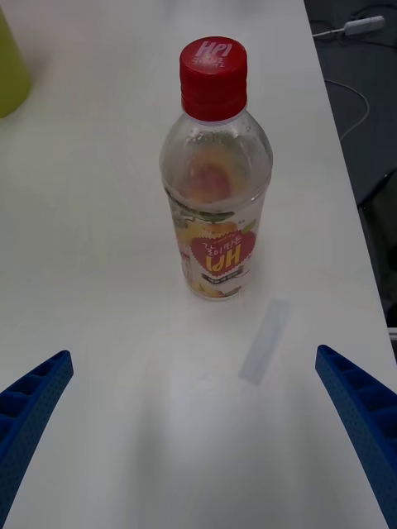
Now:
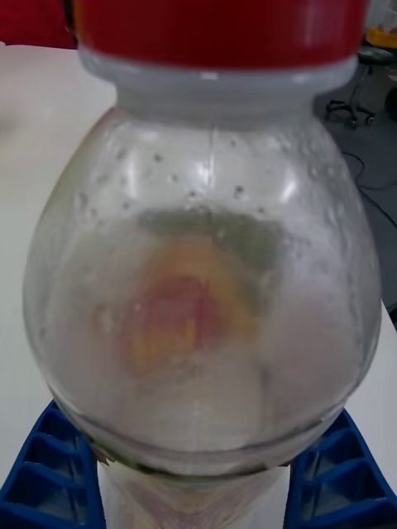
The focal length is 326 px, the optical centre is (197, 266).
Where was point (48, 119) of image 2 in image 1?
[79, 43]
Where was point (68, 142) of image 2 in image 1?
[101, 66]
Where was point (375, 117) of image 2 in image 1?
out of view
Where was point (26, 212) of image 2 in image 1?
[89, 133]
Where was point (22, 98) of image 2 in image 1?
[50, 23]
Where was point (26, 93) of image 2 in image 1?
[51, 16]
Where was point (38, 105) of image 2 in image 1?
[65, 28]
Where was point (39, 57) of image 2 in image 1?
out of view
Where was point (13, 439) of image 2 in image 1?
[123, 265]
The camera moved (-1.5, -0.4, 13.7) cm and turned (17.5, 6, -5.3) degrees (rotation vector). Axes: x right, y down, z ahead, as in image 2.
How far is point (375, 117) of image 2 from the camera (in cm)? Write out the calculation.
Same point in image 1: out of view, so can't triangulate
Estimated depth ≈ 273.4 cm
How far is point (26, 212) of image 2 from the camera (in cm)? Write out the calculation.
Same point in image 1: (89, 133)
Lens distortion: small
Corrected for the turn = (89, 133) rotated by (-17.5, -6, 5.3) degrees = (68, 226)
Parallax in x = 68 - 26 = 42 px
Pixels from centre = 68 - 197 = -129 px
Depth = (focal length · move right - pixels from centre · move ahead) / parallax = (326 · (-1.5) - (-129) · 13.7) / 42 = (-489 - (-1767.3)) / 42 = 1278.3 / 42 = 30.4 cm
